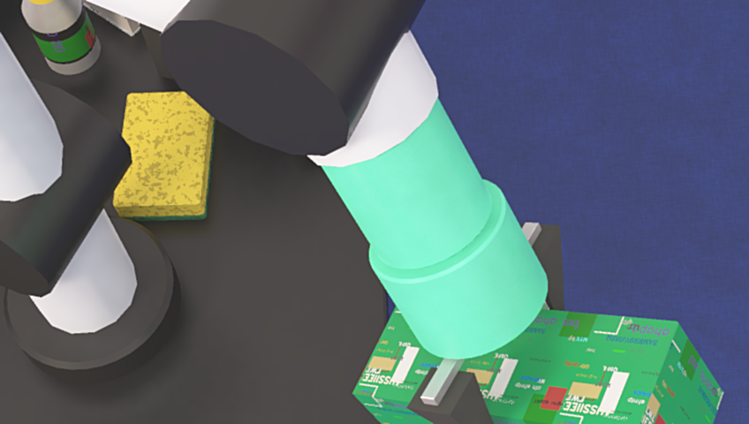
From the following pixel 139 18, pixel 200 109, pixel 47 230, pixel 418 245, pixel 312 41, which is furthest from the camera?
pixel 200 109

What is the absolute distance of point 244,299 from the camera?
1064 millimetres

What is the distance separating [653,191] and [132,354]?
1.013 meters

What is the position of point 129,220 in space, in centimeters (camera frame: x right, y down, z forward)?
(-18.7, 0.6, 107.1)

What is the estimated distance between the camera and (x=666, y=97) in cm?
193.2

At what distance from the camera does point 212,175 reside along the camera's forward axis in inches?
44.18

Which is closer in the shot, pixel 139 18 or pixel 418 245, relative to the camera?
pixel 139 18

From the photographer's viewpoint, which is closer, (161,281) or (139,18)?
(139,18)

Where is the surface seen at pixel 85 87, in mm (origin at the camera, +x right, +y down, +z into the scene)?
(-243, -105, 1178)

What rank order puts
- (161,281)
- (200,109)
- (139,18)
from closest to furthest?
(139,18) < (161,281) < (200,109)

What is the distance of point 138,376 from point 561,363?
1.265ft

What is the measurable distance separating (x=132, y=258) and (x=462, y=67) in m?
1.017

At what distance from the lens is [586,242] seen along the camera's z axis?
6.013ft

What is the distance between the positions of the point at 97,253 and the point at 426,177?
345 mm

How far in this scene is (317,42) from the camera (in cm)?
60.7

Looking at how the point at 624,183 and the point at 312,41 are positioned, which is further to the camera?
the point at 624,183

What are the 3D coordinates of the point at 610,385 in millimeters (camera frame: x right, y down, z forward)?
(126, 93, 749)

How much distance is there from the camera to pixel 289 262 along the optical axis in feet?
3.530

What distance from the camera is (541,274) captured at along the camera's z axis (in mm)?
762

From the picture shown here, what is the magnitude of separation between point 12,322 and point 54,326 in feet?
0.106

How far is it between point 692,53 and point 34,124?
4.292 ft

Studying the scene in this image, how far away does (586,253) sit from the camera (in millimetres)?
1825

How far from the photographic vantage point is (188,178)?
109.1cm
